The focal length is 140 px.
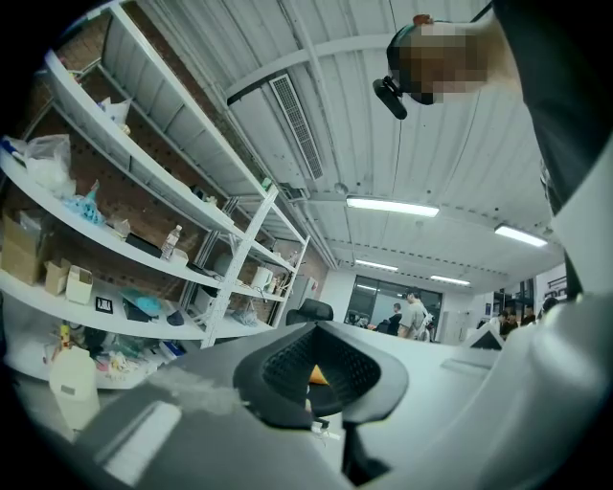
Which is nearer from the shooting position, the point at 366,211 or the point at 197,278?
the point at 197,278

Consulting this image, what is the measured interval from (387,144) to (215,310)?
224.3cm

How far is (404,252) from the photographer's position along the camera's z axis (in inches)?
125.26

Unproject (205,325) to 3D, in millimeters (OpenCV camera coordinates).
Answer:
(-880, 669, 978)

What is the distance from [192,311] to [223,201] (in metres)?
1.21

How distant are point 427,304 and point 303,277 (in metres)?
4.63

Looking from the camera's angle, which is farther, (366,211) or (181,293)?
(366,211)

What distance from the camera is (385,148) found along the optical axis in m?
1.32

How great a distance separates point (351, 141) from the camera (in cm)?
139.6

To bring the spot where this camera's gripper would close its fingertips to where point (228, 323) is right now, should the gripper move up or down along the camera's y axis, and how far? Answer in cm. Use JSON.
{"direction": "down", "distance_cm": 70.3}

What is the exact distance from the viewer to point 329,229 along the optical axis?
3.50 metres

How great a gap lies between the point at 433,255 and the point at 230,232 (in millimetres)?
3936

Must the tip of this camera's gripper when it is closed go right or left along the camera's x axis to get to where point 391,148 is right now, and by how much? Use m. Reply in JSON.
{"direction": "right", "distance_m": 0.897}

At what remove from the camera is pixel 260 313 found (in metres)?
2.29

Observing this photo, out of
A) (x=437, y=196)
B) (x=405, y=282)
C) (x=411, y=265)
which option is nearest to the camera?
(x=437, y=196)

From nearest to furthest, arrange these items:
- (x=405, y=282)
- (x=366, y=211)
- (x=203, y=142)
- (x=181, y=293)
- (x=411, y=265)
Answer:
(x=203, y=142), (x=181, y=293), (x=366, y=211), (x=411, y=265), (x=405, y=282)

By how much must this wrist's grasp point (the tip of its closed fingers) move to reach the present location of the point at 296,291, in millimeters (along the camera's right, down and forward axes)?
(-241, 739, 2391)

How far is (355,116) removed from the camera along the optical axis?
1120 mm

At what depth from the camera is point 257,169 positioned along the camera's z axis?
70.24 inches

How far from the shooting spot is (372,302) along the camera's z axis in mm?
4614

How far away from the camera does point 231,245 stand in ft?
3.69

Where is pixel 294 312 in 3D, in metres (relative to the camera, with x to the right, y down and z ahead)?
(-0.136, 0.595, 1.240)

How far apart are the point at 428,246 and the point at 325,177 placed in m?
2.60

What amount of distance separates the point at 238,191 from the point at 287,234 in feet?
2.82

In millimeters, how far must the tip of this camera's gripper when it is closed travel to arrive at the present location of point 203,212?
968

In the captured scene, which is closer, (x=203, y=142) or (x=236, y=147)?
(x=203, y=142)

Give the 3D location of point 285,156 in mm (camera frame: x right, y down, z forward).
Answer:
(-279, -1072, 1533)
